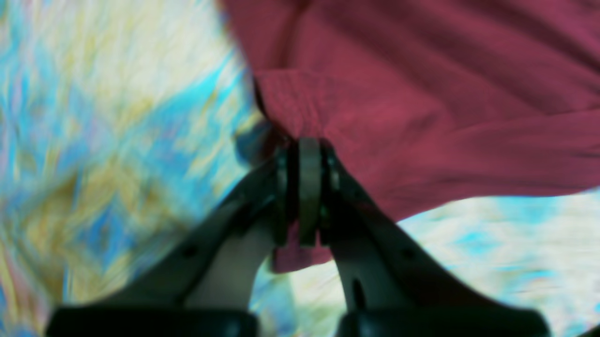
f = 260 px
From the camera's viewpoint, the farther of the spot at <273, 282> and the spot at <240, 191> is the spot at <273, 282>.
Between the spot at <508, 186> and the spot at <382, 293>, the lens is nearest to the spot at <382, 293>.
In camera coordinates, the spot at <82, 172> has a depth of 14.5 cm.
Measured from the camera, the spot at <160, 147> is 15.6 cm away.
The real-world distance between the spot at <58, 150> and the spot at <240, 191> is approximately 13.5 cm.
